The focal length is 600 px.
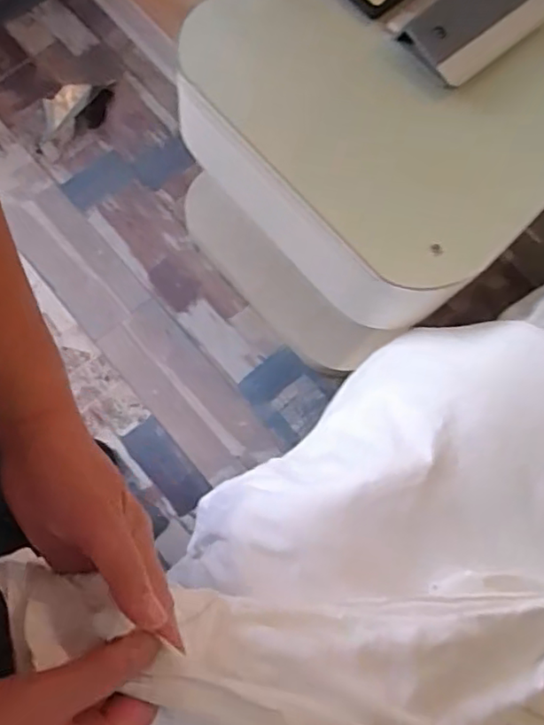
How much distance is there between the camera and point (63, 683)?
11.13 inches

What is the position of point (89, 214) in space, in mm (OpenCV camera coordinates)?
(-453, -364, 1410)

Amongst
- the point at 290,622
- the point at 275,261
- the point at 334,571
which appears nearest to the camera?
the point at 290,622

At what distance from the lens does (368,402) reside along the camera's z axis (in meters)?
0.906

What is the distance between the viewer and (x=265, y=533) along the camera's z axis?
727mm

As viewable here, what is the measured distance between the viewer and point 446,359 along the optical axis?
0.862 m

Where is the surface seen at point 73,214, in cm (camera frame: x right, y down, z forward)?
(-48.9, -36.6, 140.3)

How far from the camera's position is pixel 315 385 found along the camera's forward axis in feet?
4.414

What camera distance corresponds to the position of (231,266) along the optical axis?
1.351 m

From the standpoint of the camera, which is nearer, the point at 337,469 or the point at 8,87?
the point at 337,469

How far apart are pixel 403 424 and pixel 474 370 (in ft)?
0.397

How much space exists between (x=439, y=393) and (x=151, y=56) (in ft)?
4.074

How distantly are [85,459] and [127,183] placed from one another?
127.5 centimetres

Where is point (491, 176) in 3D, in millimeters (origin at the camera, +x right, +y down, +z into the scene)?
(299, -260, 864)

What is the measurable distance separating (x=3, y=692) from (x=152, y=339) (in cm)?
110.4

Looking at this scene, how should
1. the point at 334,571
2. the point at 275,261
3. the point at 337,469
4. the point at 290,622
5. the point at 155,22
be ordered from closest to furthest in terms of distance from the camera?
1. the point at 290,622
2. the point at 334,571
3. the point at 337,469
4. the point at 275,261
5. the point at 155,22

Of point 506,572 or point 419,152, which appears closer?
point 506,572

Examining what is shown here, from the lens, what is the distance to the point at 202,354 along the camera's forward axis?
1.341 meters

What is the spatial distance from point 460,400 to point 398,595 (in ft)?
0.889

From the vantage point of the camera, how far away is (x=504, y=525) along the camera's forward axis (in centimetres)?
73.6

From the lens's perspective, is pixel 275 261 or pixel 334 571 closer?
pixel 334 571

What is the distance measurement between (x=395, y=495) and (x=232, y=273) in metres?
0.762

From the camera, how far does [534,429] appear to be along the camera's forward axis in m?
0.777
